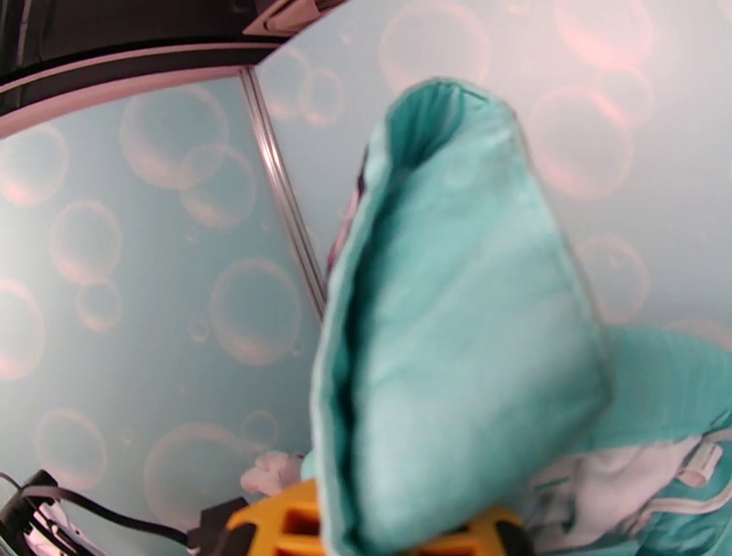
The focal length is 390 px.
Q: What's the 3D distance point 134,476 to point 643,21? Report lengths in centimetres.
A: 118.5 centimetres
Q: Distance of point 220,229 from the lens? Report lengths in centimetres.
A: 79.2 centimetres
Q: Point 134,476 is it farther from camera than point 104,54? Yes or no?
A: no
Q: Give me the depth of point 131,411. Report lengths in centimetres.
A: 59.6 centimetres
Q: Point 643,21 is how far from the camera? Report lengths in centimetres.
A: 33.6 centimetres
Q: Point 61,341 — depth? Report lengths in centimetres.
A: 50.6 centimetres
